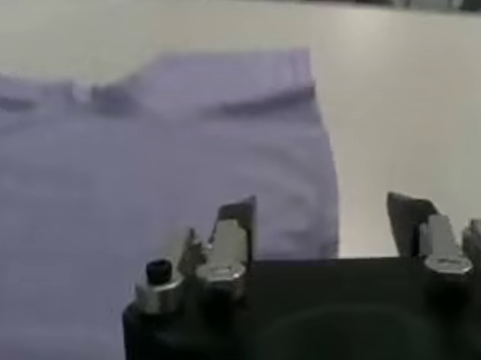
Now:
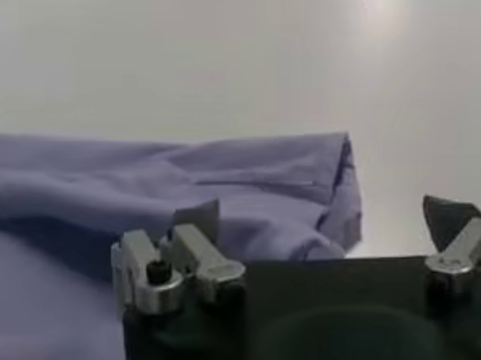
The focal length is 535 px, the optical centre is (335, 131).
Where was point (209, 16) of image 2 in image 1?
[186, 32]
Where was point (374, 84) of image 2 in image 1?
[325, 96]
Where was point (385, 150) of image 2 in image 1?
[328, 153]
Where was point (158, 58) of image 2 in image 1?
[139, 71]
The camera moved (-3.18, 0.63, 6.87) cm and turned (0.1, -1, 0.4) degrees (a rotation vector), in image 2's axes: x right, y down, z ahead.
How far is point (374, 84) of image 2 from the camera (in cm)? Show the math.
In image 1: (325, 96)
Lens distortion: small
Without the rotation = (325, 96) rotated by (-0.1, 1, -0.4) degrees = (334, 97)
Disparity in x = 334 - 374 = -40 px
Pixels from centre = 334 - 335 = -1 px
Depth = (focal length * move right - pixels from centre * move ahead) / disparity = (535 * (-3.18) - (-1) * 6.87) / (-40) = (-1701.3 - (-6.87)) / (-40) = -1694.43 / (-40) = 42.4 cm
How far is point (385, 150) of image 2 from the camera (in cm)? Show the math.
In image 1: (328, 153)
Lens distortion: small
Without the rotation = (328, 153) rotated by (-0.1, 1, -0.4) degrees = (337, 154)
Disparity in x = 337 - 385 = -48 px
Pixels from centre = 337 - 335 = 2 px
Depth = (focal length * move right - pixels from centre * move ahead) / disparity = (535 * (-3.18) - 2 * 6.87) / (-48) = (-1701.3 - 13.74) / (-48) = -1715.04 / (-48) = 35.7 cm
